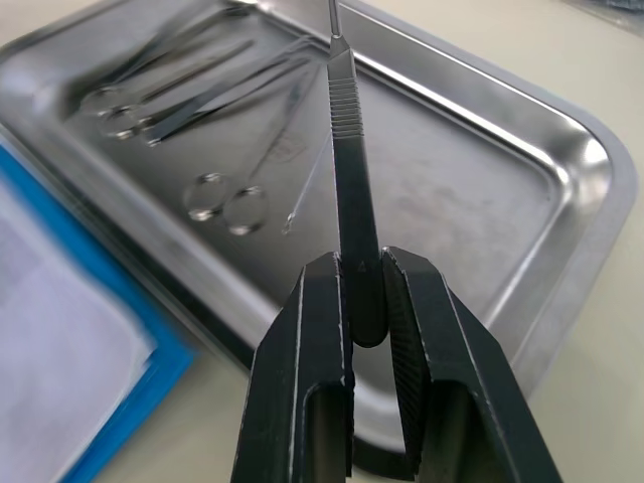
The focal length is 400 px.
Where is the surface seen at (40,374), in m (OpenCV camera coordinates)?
(-0.110, 0.053, 0.152)

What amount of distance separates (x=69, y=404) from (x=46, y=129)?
0.505ft

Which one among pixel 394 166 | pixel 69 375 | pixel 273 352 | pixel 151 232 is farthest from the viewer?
pixel 394 166

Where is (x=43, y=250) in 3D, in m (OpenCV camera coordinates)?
(-0.126, 0.005, 0.176)

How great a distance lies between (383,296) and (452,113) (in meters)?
0.20

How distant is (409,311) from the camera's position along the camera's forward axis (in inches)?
2.73

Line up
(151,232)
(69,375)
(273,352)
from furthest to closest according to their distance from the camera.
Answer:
(151,232) > (69,375) > (273,352)

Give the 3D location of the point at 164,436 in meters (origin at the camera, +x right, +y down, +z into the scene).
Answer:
(-0.057, 0.071, 0.141)

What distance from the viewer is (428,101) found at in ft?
0.84

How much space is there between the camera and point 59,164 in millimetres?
204

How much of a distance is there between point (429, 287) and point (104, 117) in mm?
226

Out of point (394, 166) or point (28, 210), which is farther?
point (394, 166)

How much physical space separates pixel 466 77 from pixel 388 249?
0.656ft

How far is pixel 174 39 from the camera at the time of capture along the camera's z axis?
10.25 inches

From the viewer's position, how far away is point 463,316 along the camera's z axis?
6.7 centimetres

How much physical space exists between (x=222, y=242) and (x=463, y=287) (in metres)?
0.12

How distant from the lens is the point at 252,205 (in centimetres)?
20.4

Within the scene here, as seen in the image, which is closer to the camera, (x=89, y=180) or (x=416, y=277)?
(x=416, y=277)

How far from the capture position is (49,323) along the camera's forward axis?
16.1 cm

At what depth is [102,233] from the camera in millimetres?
180

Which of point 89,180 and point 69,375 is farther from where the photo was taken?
point 89,180

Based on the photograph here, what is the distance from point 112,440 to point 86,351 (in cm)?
3.7

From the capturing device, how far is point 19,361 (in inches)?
6.08
